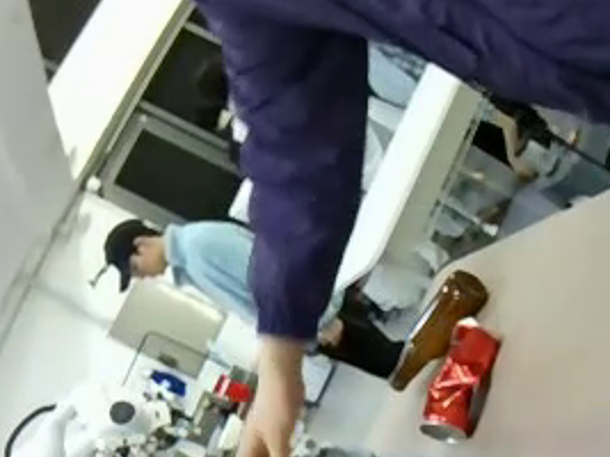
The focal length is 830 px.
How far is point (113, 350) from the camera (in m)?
5.95
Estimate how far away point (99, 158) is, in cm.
601.1
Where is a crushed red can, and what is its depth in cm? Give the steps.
Location: (462, 385)
Edge pixels: (442, 438), (479, 326)
Apparent span = √((479 − 442)² + (438 − 326)²) = 118 px
Real span ≈ 12.3 cm
Depth = focal length × real span ÷ apparent span = 830 × 12.3 ÷ 118 = 86.5 cm
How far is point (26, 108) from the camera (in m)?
4.24
